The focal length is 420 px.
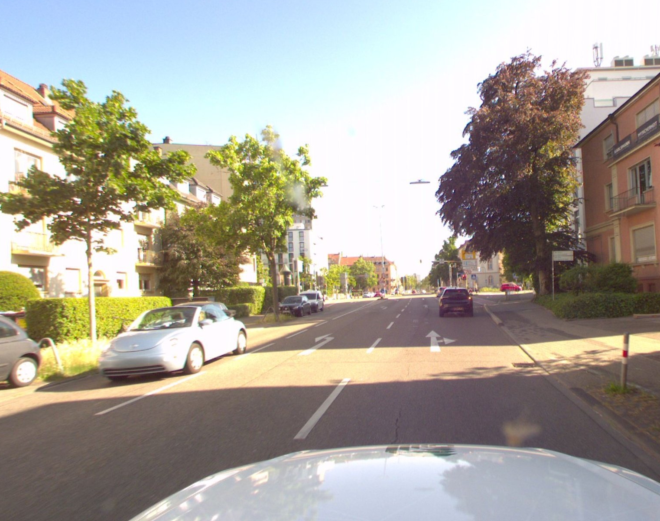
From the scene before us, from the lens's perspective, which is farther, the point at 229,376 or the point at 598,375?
the point at 229,376

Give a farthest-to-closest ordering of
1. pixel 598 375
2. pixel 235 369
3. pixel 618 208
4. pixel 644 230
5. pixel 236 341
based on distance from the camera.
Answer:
pixel 618 208 → pixel 644 230 → pixel 236 341 → pixel 235 369 → pixel 598 375

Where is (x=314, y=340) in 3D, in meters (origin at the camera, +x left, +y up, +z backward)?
(0.36, -2.51, -13.56)

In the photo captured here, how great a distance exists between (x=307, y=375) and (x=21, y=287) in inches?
755

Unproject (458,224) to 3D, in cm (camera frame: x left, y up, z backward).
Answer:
(-885, 245, -2757)

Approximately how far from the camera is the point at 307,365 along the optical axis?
8.98 meters

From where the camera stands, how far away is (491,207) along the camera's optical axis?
2471cm

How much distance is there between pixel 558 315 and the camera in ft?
52.5

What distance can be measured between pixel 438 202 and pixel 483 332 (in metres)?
18.5

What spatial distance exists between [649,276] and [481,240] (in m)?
12.9

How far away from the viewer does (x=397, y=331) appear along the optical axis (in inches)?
583

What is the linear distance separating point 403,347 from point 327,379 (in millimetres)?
4180

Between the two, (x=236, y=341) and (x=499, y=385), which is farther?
(x=236, y=341)

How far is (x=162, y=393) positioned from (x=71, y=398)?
5.87 feet

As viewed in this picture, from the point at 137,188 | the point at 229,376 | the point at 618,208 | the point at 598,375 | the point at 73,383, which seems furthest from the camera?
the point at 618,208

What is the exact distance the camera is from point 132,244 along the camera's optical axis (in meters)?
33.9

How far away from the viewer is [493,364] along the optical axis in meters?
7.74

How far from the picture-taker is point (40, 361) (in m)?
10.0

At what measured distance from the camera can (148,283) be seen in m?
35.7

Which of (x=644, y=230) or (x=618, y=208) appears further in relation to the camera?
(x=618, y=208)

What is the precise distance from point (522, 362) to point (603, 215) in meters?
22.9

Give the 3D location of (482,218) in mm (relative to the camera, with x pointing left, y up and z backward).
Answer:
(-12033, 3283, -31530)

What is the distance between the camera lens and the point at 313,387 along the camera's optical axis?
671cm
